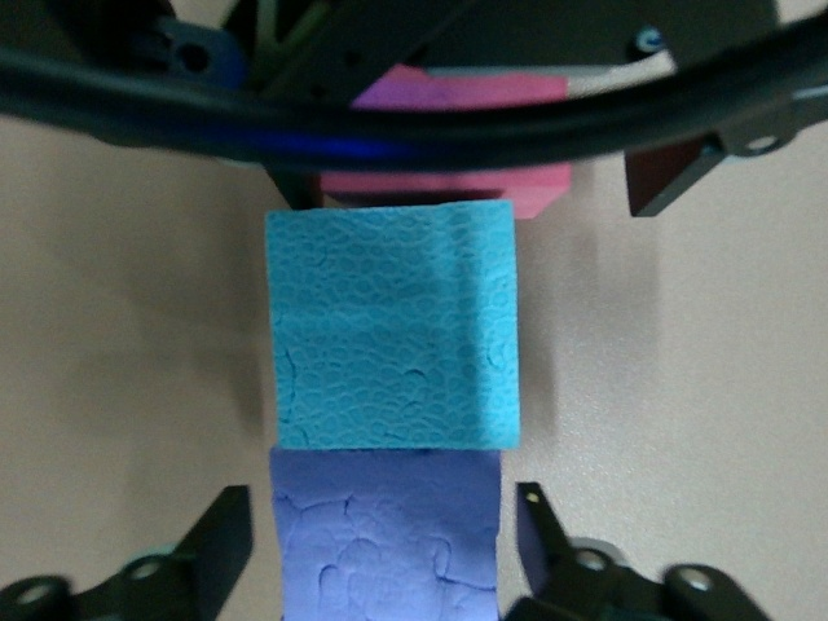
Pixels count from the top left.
I want to know the distance between the gripper fingertips and the pink block at (406, 89). [inches] Leave out the unit. 4.8
Measure the gap from the fingertips to the light blue block at (395, 298). [inches] Leave out the unit. 3.1
Give the distance from the end effector fingertips to the purple block at (390, 531). [inches] Leave out the unit. 1.6
